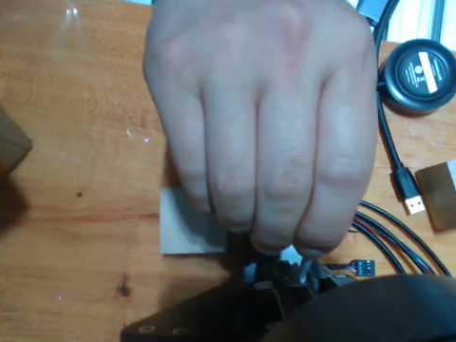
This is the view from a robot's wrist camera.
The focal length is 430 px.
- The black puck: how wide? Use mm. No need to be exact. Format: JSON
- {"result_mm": 62}
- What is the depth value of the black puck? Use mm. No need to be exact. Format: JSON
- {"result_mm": 345}
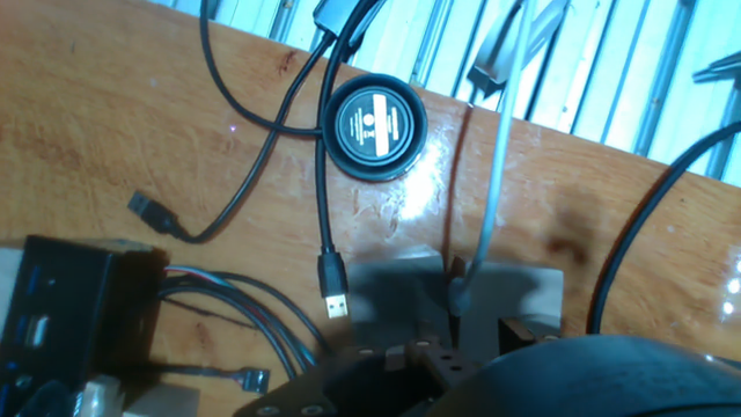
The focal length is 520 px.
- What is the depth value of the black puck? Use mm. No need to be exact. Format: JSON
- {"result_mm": 293}
